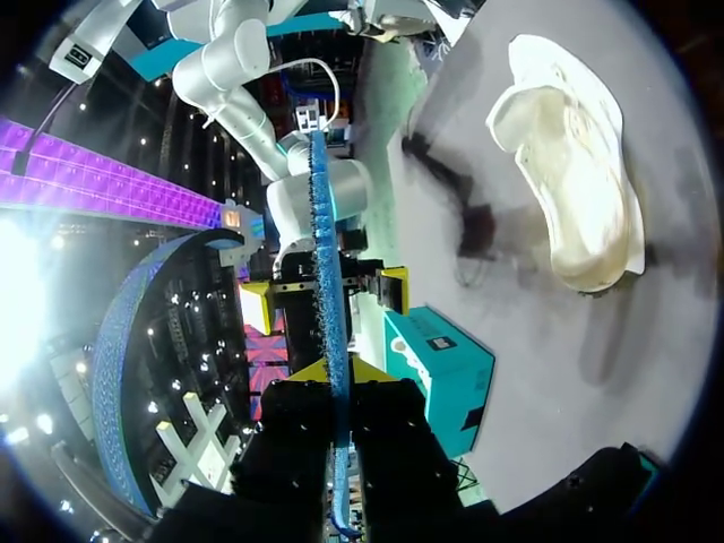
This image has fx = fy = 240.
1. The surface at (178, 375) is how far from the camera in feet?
It's about 13.0 feet away.
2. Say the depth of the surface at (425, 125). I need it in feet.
The camera is 1.7 feet from the surface at (425, 125).
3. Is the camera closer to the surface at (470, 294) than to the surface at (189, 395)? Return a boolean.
True
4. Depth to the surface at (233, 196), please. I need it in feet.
21.0 feet or so.
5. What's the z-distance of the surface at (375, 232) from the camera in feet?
Maybe 15.0 feet.
